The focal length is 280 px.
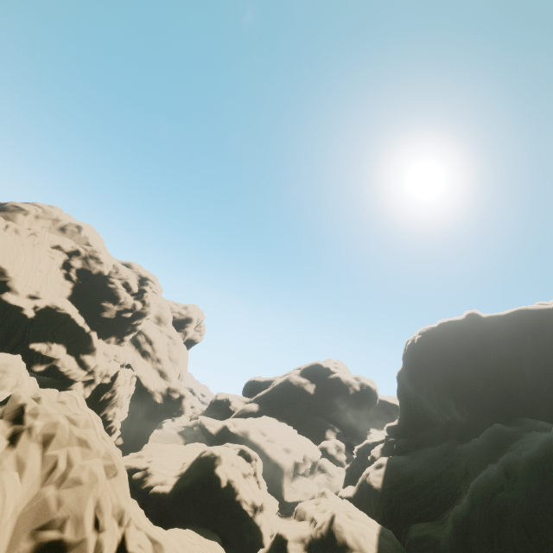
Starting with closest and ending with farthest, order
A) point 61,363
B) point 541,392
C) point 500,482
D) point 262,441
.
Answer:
point 500,482, point 541,392, point 61,363, point 262,441

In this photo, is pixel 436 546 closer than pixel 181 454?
Yes

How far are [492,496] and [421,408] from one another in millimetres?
29936

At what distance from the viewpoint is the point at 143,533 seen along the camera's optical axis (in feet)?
40.3

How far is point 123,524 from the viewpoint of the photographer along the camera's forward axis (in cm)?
1229

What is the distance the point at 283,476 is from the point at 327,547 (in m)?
44.8

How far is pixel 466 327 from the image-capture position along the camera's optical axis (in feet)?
160

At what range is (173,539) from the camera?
13695mm

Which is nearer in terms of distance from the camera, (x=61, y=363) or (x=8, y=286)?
(x=8, y=286)

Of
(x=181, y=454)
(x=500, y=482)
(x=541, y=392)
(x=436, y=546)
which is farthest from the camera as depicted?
(x=181, y=454)

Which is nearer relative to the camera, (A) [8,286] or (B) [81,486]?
(B) [81,486]

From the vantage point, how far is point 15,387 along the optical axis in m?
30.7

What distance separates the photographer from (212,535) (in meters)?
37.3

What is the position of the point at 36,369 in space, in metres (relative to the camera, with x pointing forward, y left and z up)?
(42.34, 36.72, -14.22)

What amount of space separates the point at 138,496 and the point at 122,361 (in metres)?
23.8

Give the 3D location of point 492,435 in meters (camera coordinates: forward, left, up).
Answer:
(34.56, -26.95, -19.93)

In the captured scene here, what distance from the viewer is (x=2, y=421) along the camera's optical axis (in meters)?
12.8

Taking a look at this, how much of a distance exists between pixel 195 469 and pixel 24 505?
1439 inches

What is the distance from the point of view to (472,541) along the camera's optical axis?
25.5 meters

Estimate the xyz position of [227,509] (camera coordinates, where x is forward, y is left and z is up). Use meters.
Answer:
(40.28, 7.11, -33.92)

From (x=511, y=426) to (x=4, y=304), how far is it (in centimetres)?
7212

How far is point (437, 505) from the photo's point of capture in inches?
1399

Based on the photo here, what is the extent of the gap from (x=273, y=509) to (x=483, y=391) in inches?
1661
